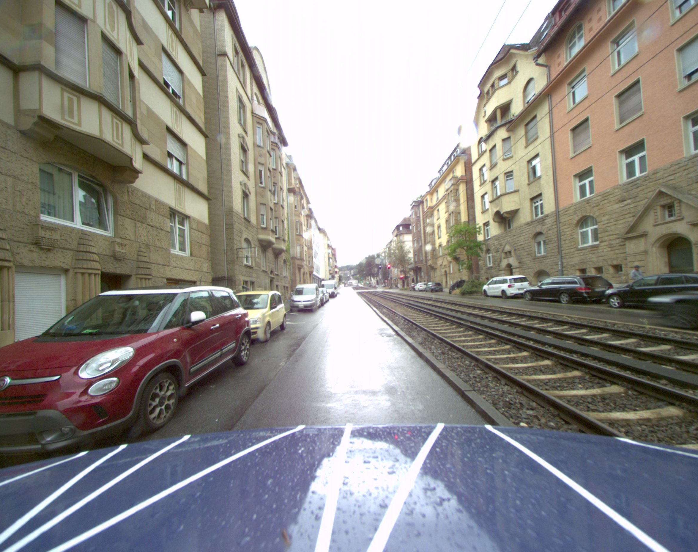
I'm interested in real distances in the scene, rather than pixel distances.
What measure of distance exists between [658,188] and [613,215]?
2.82 metres

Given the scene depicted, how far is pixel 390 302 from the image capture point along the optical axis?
960 inches

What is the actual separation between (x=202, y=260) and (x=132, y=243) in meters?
4.08

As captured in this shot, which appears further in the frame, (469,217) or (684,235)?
(469,217)

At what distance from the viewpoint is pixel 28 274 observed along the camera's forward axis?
594cm

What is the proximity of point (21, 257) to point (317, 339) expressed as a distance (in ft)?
22.8

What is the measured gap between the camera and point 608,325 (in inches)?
317

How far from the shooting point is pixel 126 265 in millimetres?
8398

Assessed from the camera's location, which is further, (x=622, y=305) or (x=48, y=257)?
(x=622, y=305)

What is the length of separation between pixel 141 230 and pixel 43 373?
8162mm

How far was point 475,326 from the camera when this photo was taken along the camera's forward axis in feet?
31.0

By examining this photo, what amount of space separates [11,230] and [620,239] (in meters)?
25.2

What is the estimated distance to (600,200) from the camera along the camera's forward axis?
17.4 meters

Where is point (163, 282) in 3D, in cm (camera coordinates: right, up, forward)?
(-684, -27, 998)

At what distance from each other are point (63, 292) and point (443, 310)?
15.2 meters

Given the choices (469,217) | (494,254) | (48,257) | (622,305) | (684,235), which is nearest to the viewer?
(48,257)

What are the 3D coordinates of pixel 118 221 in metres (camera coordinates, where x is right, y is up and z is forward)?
(-6.95, 1.62, 8.27)

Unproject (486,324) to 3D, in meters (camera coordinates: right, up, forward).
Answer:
(5.15, -1.84, 10.07)

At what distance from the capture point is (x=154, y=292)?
9.52 m

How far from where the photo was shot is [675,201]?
1326 centimetres

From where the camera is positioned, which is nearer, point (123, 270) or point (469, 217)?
point (123, 270)

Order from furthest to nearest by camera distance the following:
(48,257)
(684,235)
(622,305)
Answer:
(684,235) → (622,305) → (48,257)

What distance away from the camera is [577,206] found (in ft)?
62.4
